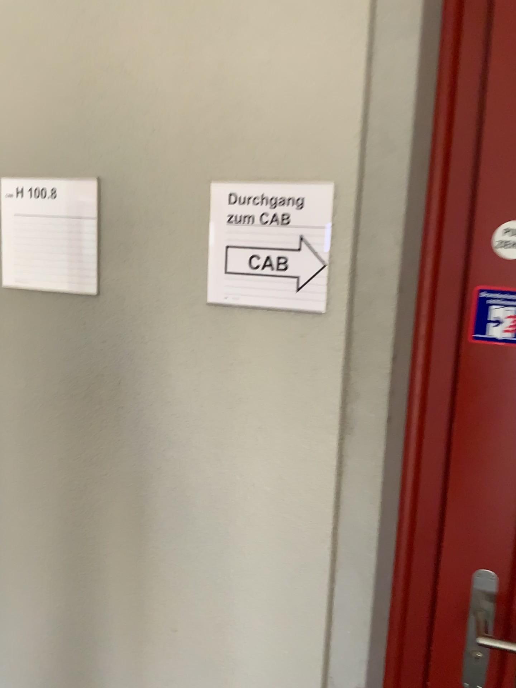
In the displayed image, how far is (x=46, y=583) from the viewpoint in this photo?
1200 millimetres

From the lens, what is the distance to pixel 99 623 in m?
1.17

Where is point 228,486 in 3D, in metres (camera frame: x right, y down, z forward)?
(-0.05, 0.27, 1.04)

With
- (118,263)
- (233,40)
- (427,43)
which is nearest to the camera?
(427,43)

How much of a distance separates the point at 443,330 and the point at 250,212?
1.25 ft

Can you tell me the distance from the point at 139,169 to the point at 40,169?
0.70 ft

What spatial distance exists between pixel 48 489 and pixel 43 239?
1.64ft

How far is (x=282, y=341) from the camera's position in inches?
38.6

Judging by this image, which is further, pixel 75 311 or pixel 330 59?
pixel 75 311

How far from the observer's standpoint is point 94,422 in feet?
3.65

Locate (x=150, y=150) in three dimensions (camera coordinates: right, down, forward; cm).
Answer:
(-19, -33, 101)

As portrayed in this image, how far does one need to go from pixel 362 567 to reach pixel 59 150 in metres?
0.91

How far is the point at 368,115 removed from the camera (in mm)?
862

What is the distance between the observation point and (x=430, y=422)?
1003mm

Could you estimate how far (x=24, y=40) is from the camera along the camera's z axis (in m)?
1.06

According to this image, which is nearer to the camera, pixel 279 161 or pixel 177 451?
pixel 279 161

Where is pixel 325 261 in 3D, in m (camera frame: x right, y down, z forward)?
(0.11, -0.12, 0.93)

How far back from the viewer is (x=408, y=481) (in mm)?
1011

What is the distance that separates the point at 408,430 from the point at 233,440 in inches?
12.1

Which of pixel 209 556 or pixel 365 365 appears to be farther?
pixel 209 556

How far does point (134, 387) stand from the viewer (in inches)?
42.4

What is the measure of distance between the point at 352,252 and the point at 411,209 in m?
0.12

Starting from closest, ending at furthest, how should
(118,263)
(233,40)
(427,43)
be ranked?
(427,43) → (233,40) → (118,263)
